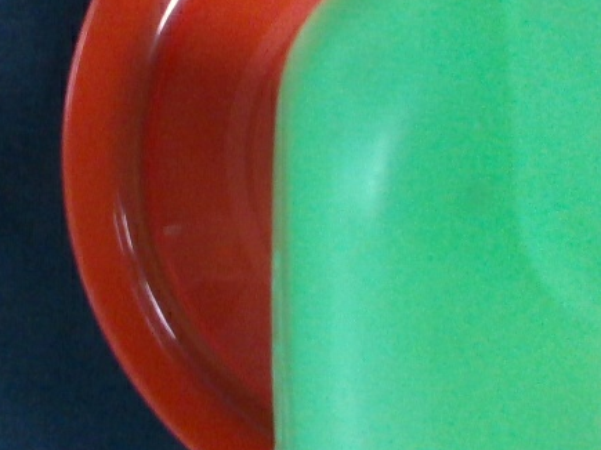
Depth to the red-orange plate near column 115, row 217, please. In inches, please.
7.9 inches
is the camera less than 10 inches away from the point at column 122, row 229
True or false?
True
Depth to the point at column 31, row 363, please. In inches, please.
8.4 inches
